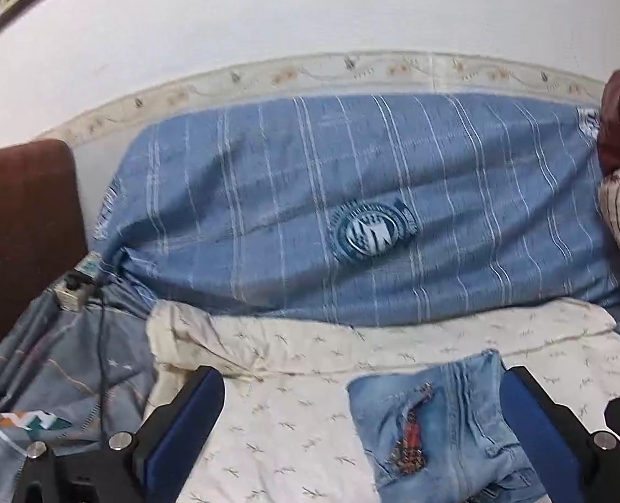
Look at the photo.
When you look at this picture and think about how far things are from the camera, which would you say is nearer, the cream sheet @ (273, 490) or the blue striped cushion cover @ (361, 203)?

Pretty sure it's the cream sheet.

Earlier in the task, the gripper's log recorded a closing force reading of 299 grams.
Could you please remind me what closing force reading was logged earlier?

The logged closing force reading was 299 grams.

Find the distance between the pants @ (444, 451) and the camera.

Estimated at 9.8in.

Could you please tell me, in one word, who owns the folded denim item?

Unknown

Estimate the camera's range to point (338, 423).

I'd say 15.6in.

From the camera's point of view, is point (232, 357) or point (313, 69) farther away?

Point (313, 69), it's more distant.

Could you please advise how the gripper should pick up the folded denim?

Grip a thick folded part of the denim gently but firmly, and lift it slowly so it doesn't unfold.

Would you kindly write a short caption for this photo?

A gripper reaches toward folded denim lying on a cream patterned sheet.

